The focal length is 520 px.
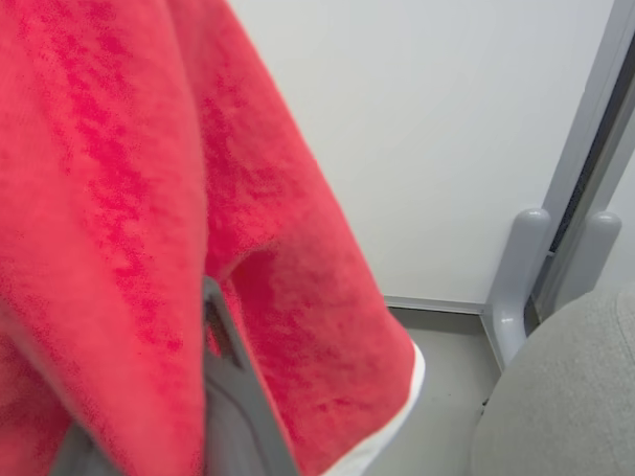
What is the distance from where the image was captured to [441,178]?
704 millimetres

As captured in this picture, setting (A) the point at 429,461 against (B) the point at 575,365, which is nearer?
(B) the point at 575,365

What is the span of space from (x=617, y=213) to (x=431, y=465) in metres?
0.387

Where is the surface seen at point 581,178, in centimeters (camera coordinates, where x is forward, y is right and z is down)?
(72.1, 31.1, -7.1)

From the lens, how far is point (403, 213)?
735 millimetres

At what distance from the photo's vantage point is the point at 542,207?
2.399 ft

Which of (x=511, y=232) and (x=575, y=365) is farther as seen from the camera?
(x=511, y=232)

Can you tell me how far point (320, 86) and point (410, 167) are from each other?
15.6 centimetres

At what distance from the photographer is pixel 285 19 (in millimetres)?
592

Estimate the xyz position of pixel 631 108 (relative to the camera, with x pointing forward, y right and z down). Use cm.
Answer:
(65.7, 33.4, -14.0)

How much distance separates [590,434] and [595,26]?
1.408 ft

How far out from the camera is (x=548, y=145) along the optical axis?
681 millimetres

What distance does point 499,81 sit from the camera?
0.638m

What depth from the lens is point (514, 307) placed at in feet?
2.652

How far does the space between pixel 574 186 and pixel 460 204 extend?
0.428ft

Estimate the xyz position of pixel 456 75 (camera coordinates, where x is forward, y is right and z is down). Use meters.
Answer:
(0.634, 0.148, -0.180)

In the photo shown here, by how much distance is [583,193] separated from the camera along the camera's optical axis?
0.726m

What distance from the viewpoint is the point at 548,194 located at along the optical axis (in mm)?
719

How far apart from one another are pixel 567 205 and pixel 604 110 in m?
0.126

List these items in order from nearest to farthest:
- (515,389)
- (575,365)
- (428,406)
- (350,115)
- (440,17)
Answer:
(575,365) < (515,389) < (440,17) < (350,115) < (428,406)

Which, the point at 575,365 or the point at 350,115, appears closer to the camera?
the point at 575,365

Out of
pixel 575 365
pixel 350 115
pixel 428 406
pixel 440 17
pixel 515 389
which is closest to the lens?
pixel 575 365

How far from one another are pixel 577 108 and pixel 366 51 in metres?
0.243
